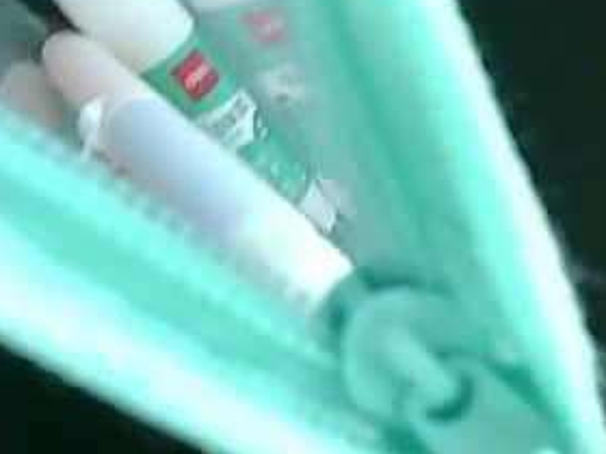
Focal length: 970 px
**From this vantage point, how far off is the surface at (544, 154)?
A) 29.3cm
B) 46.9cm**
A)

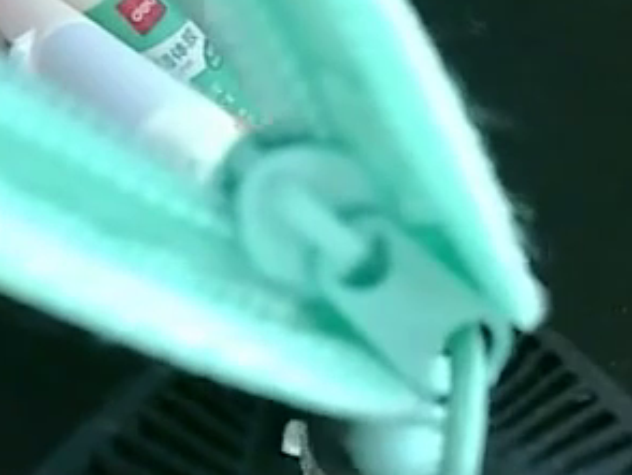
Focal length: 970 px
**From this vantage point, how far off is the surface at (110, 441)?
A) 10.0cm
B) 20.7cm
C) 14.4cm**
A)

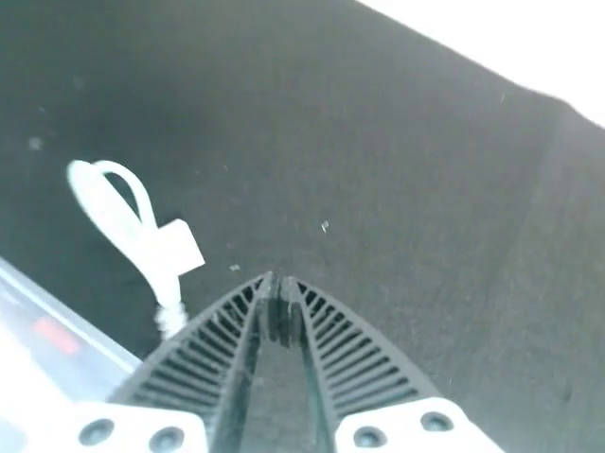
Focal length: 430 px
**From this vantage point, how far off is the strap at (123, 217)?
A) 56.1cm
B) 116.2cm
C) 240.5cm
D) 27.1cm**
D)

